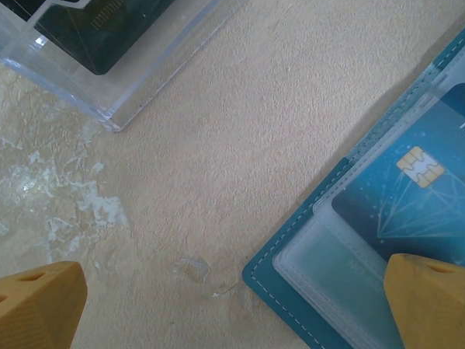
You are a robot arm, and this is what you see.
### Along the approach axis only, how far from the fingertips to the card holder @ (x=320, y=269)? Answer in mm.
about 7 mm

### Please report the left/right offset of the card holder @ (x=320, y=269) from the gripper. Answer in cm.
right by 3.0 cm

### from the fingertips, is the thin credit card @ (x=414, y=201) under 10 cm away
yes

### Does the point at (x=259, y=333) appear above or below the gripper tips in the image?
below

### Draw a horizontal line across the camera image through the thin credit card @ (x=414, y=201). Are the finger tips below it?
yes

